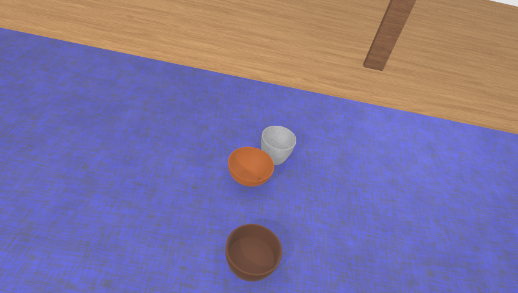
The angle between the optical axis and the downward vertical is 46 deg.
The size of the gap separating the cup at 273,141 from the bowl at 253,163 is 9 millimetres.
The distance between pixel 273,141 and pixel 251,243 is 283 millimetres.
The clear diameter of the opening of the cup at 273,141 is 77 millimetres.
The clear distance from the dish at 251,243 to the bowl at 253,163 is 99 millimetres.
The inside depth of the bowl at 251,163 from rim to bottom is 44 millimetres.
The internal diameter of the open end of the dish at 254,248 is 96 millimetres.
